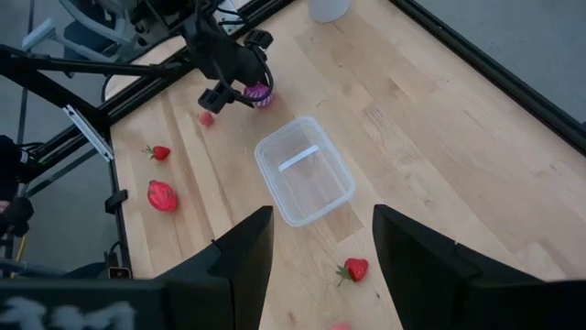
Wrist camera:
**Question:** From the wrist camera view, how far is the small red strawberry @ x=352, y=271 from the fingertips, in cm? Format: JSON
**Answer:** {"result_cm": 33.6}

